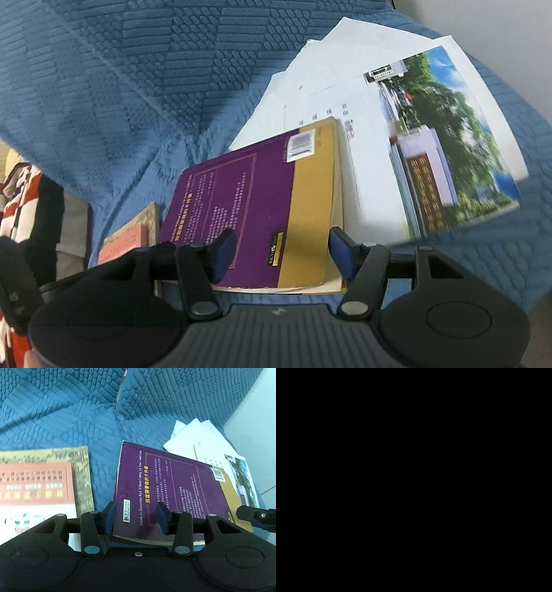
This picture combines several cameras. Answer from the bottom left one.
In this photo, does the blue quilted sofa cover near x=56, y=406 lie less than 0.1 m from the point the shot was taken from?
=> No.
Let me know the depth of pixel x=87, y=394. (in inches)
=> Approximately 9.8 in.
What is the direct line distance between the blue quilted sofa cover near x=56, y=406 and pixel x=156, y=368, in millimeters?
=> Approximately 183 mm.
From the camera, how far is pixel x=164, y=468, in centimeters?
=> Approximately 21.4 cm.
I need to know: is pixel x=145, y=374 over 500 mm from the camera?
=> No.
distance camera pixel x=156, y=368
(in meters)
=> Approximately 0.208 m.
